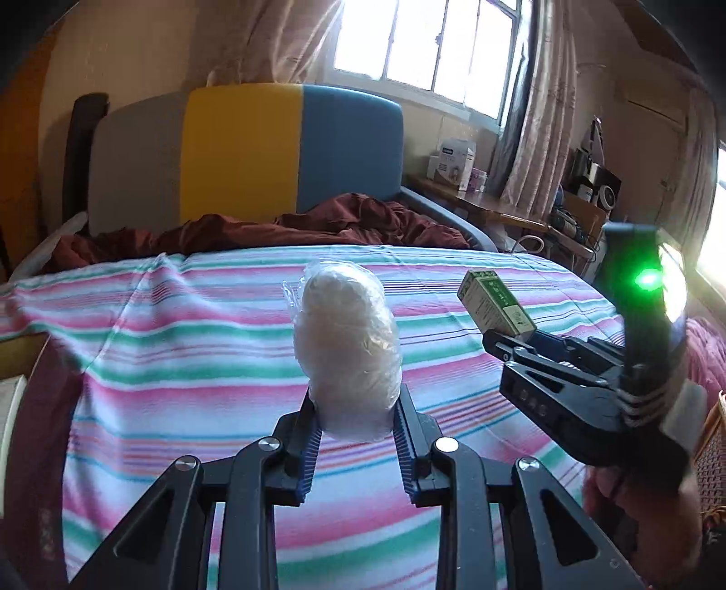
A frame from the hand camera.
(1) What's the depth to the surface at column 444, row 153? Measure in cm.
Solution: 107.6 cm
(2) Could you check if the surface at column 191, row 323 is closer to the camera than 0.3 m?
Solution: Yes
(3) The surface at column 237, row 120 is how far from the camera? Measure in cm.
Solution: 63.3 cm
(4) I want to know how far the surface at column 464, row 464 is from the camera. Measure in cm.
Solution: 6.5 cm
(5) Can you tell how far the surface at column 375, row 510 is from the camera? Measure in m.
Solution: 0.125 m
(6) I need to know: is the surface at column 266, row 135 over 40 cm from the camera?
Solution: Yes
